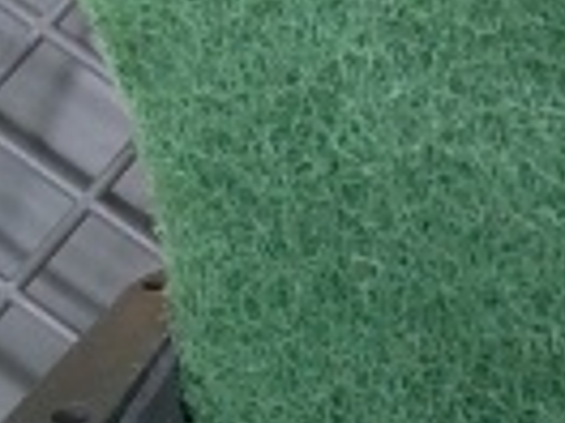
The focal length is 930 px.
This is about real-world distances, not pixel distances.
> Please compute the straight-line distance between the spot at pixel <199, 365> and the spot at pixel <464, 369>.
0.8 inches
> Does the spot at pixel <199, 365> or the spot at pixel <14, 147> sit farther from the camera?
The spot at pixel <14, 147>
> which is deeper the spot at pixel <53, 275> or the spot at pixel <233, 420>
The spot at pixel <53, 275>
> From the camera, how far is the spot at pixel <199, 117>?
2.8 inches
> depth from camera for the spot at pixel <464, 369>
2.6 inches
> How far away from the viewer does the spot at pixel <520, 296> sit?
2.5 inches
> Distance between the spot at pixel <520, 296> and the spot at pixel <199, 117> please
1.0 inches
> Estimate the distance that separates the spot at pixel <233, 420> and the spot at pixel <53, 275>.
4.6 inches
